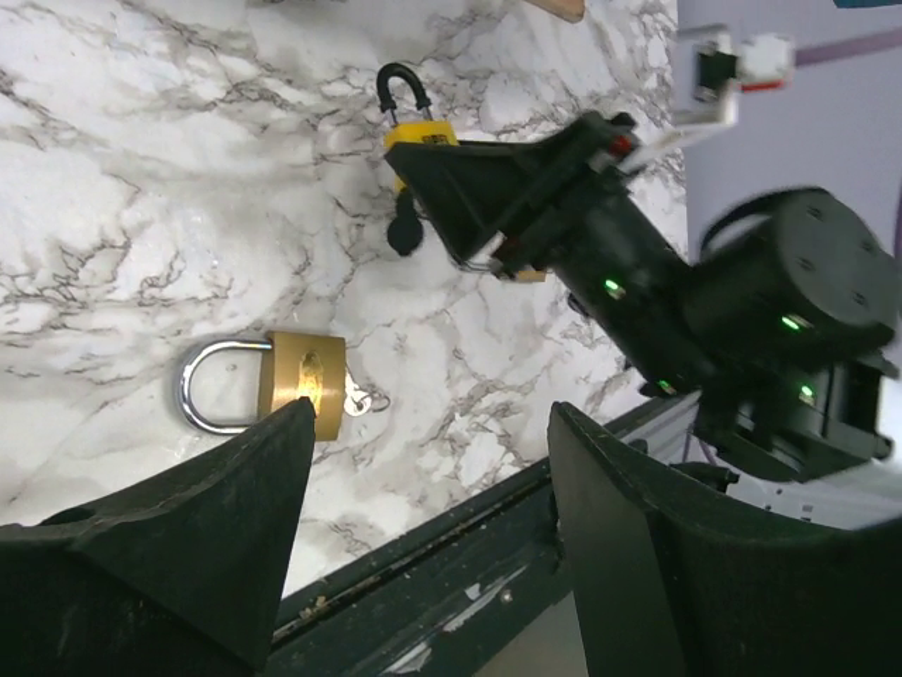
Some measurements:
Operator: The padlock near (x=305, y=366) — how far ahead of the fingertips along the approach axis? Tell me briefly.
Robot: Around 12.2 cm to go.
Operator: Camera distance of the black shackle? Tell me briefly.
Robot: The depth is 34.6 cm.
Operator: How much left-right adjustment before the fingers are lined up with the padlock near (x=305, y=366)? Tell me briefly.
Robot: 8.4 cm to the left, approximately.
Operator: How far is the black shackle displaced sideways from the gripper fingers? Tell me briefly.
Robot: Probably 3.4 cm to the left.
